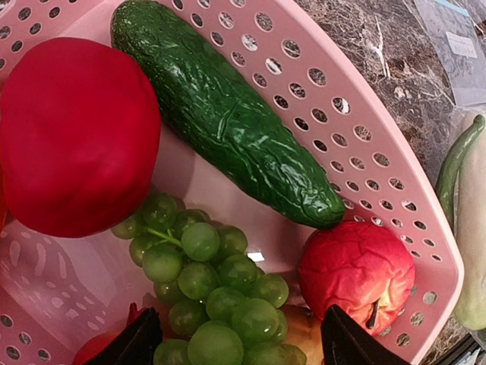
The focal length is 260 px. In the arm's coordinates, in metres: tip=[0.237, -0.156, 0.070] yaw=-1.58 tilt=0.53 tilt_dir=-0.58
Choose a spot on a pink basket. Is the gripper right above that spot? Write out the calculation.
Pink basket: pixel (380, 175)
Where the gripper would land: (242, 321)
Gap right in the picture ≈ 0.064 m
Gap up in the picture ≈ 0.058 m
Picture right, in the arm's axes = (cos(yaw), sin(yaw)) = (cos(-1.58), sin(-1.58)) = (-0.009, -1.000)
Picture up, in the arm's axes = (-sin(yaw), cos(yaw)) = (1.000, -0.009)
Move = gap right · picture right + gap up · picture up = 0.064 · (-0.009, -1.000) + 0.058 · (1.000, -0.009) = (0.057, -0.065) m
Goal = tip + move = (0.237, -0.156) + (0.057, -0.065) = (0.294, -0.221) m
Distance to move = √(0.057² + (-0.065)²) = 0.086 m
Lined up (within 0.02 m)? 0.086 ≥ 0.02, so no
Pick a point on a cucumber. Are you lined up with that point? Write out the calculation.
Cucumber: pixel (228, 122)
Where the gripper would land: (242, 321)
Gap right in the picture ≈ 0.000 m
Gap up in the picture ≈ 0.081 m
Picture right, in the arm's axes = (cos(yaw), sin(yaw)) = (cos(-1.58), sin(-1.58)) = (-0.009, -1.000)
Picture up, in the arm's axes = (-sin(yaw), cos(yaw)) = (1.000, -0.009)
Move = gap right · picture right + gap up · picture up = 0.000 · (-0.009, -1.000) + 0.081 · (1.000, -0.009) = (0.081, -0.001) m
Goal = tip + move = (0.237, -0.156) + (0.081, -0.001) = (0.318, -0.157) m
Distance to move = √(0.081² + (-0.001)²) = 0.081 m
Lined up (within 0.02 m)? 0.081 ≥ 0.02, so no
